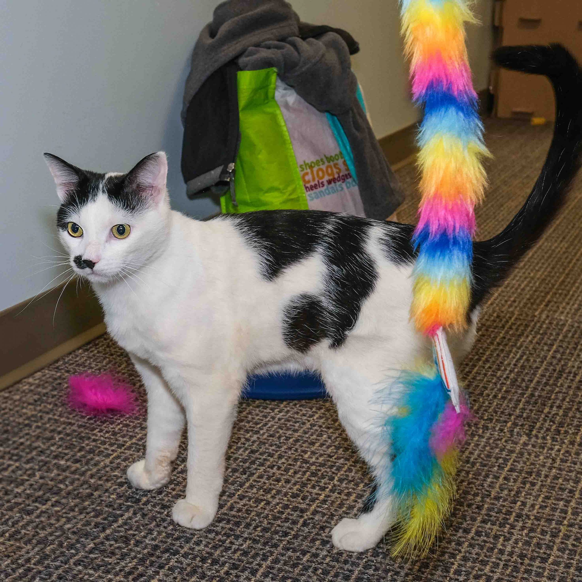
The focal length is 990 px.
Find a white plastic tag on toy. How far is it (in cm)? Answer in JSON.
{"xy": [446, 367], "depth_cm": 70.2}
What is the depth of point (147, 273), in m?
0.823
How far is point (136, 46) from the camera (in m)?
1.195
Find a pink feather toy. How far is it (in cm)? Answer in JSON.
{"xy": [101, 395], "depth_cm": 102.5}
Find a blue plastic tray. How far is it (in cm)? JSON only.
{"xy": [284, 386], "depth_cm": 104.1}
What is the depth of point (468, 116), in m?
0.672
